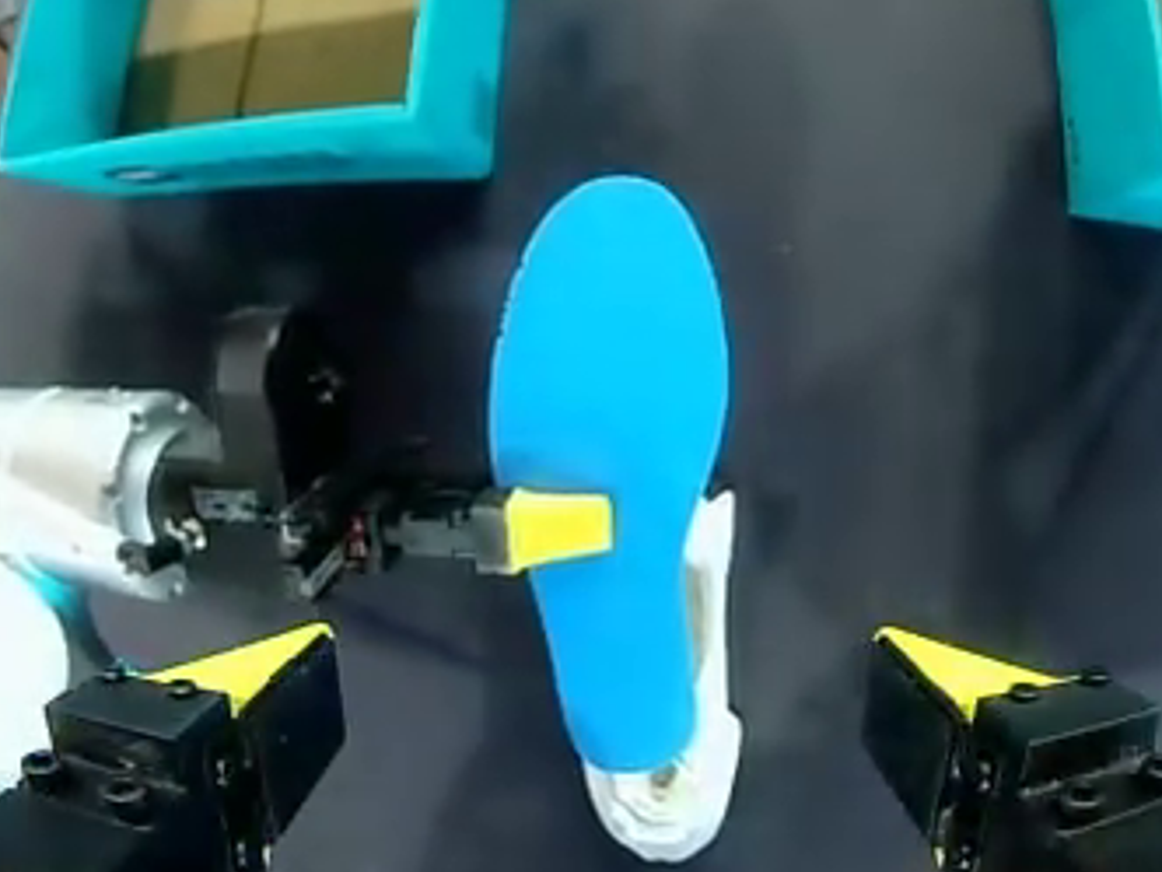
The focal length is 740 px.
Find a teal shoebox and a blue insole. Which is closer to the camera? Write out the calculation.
Teal shoebox: pixel (292, 75), depth ≈ 50.3 cm
Blue insole: pixel (610, 372), depth ≈ 27.2 cm
Depths: 27.2 < 50.3
Closer: blue insole
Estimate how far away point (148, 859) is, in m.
0.05
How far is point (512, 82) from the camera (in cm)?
48.6
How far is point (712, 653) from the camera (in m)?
0.41
